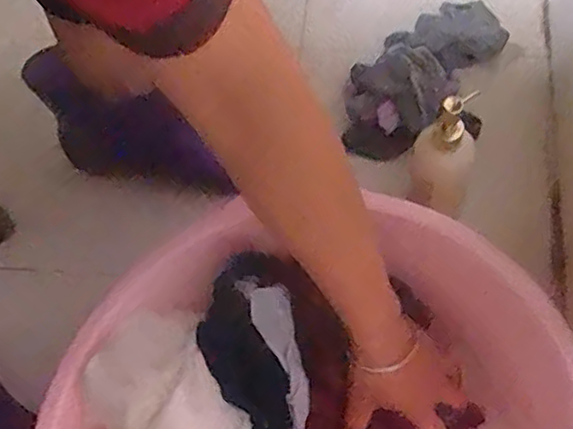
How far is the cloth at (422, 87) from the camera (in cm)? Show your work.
Edges: (482, 1), (343, 146)
Physical span ~ 22.7 cm
Span in the image = sqrt((482 - 343)**2 + (146 - 1)**2) = 201 px
Focal length ~ 610 px
Depth = focal length * physical span / span in the image = 610 * 22.7 / 201 = 68.9 cm
